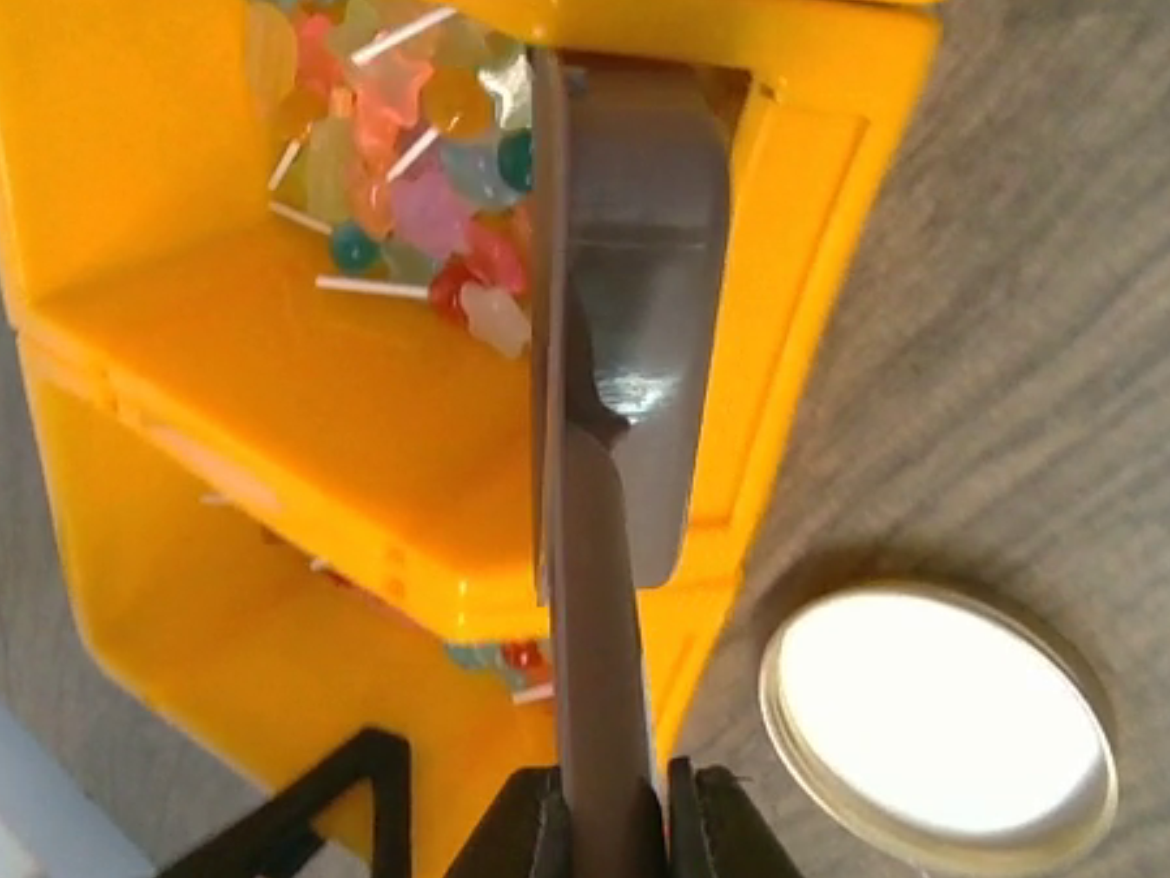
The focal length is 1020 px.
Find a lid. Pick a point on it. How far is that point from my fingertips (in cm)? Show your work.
Where the fingertips would meet: pixel (621, 828), depth ≈ 9.5 cm
Lid: pixel (936, 722), depth ≈ 25.1 cm
Ahead = object depth - fingertip depth = 25.1 - 9.5 = 15.6 cm
Right of the fingertips ≈ 8.1 cm
Down from the fingertips ≈ 3.0 cm
Straight-line distance = sqrt(ahead^2 + right^2 + down^2) = sqrt(15.6^2 + 8.1^2 + 3.0^2) = 17.8 cm
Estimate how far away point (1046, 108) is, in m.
0.18
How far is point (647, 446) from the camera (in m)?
0.14
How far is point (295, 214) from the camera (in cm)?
27.1
